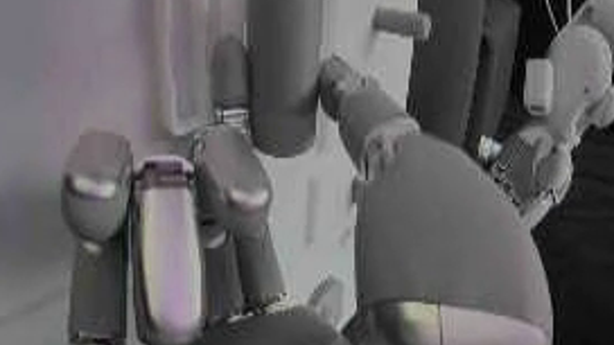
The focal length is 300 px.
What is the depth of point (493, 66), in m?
0.861
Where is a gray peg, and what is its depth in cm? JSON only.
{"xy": [283, 62], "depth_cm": 11.9}
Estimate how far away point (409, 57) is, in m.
0.307
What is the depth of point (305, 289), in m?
0.257
